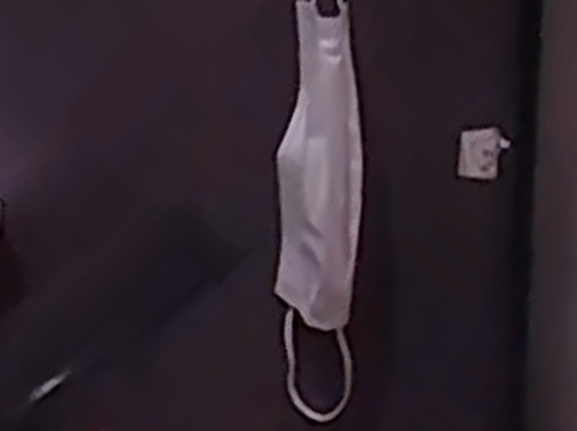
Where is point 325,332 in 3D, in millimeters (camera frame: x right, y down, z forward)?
(21, 65, 665)

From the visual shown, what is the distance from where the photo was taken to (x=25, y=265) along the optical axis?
26.54 inches

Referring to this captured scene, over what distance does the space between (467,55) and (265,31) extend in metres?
0.127

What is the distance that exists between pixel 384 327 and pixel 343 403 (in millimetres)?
49

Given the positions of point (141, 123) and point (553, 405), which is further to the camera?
point (553, 405)

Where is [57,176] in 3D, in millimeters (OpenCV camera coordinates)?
(-126, -21, 656)

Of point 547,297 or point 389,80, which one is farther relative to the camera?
point 547,297

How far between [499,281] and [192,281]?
19.0 cm

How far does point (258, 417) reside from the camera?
2.259ft

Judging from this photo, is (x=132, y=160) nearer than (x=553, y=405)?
Yes

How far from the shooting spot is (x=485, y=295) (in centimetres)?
72.1

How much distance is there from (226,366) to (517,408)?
19.8 cm

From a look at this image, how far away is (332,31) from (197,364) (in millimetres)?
214

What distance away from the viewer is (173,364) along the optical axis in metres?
0.685

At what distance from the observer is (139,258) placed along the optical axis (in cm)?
67.0

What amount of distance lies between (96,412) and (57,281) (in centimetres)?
7.9

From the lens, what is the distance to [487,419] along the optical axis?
733 millimetres

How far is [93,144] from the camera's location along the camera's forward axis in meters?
0.647

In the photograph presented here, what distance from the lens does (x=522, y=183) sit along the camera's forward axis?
722 mm

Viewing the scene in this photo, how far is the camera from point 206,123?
0.633 meters

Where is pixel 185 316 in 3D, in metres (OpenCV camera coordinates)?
(-0.058, 0.057, 0.676)
